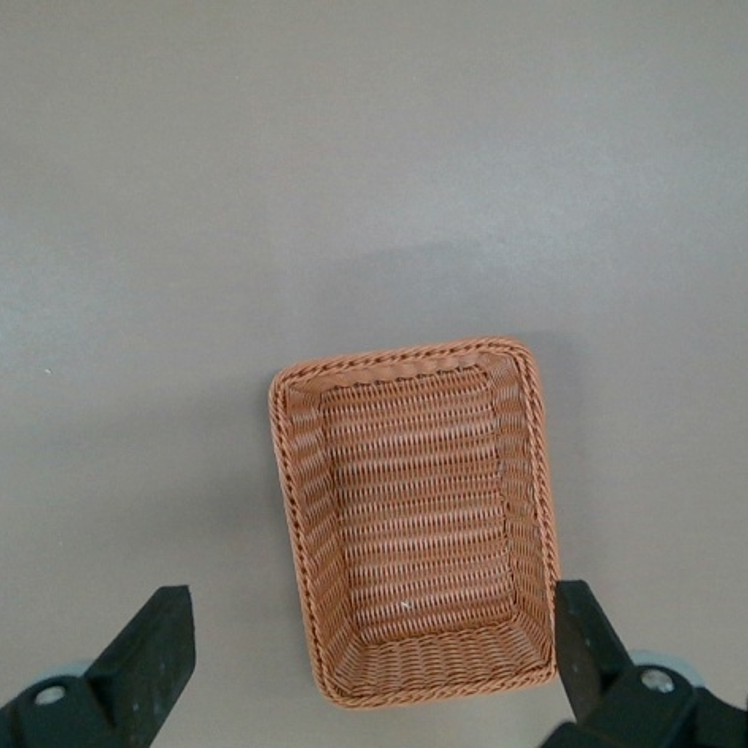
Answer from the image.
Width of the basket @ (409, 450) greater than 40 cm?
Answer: No
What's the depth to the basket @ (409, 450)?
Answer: 607 mm
